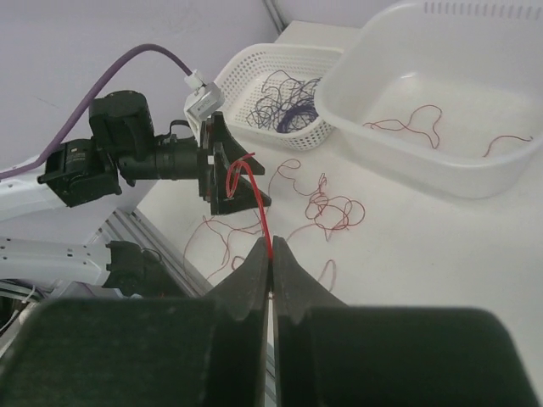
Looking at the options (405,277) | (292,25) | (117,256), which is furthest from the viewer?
(292,25)

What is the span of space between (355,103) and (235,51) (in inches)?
18.77

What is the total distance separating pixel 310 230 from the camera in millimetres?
625

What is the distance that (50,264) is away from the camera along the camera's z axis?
52.8cm

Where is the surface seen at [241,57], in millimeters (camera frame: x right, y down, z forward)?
(-80, -388, 849)

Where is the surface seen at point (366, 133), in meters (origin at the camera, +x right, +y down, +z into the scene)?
(0.142, -0.113, 0.500)

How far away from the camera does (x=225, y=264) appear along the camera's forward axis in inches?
26.50

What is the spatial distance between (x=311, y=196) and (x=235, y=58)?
44.1 cm

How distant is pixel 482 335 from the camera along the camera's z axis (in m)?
0.031

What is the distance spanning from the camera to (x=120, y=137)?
40.0 centimetres

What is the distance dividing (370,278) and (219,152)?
0.317 metres

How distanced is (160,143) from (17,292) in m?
0.681

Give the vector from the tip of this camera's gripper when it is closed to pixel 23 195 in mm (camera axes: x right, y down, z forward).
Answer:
(-308, -33, 257)

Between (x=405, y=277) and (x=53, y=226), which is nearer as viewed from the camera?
(x=405, y=277)

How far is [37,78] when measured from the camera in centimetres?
67.0

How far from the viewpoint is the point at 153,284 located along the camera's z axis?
0.665 metres

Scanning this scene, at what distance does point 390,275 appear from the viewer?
1.729ft

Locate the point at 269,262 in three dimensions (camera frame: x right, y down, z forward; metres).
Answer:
(-0.001, 0.018, 0.108)

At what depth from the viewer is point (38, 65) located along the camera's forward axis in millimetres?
662

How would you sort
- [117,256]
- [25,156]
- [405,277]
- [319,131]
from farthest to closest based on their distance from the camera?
[25,156], [319,131], [117,256], [405,277]

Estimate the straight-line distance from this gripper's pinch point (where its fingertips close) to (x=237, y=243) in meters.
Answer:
0.542

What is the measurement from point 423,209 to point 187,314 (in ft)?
1.907

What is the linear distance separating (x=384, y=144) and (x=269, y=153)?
12.90 inches

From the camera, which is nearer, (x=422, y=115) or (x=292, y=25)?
(x=422, y=115)

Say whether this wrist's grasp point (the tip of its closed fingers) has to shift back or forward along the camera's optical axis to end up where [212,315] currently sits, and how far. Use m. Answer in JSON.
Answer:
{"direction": "back", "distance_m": 0.117}

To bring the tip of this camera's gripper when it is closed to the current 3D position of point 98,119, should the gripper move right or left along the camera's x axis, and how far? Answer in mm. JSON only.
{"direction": "left", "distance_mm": 198}
